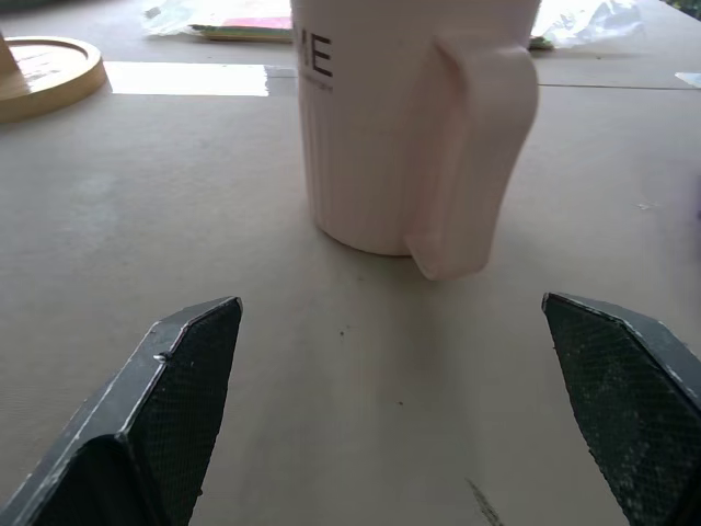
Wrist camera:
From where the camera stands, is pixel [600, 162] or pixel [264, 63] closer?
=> pixel [600, 162]
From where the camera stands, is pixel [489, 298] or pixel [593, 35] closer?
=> pixel [489, 298]
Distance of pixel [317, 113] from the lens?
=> 14.3 cm
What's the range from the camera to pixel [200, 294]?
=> 15.5 cm
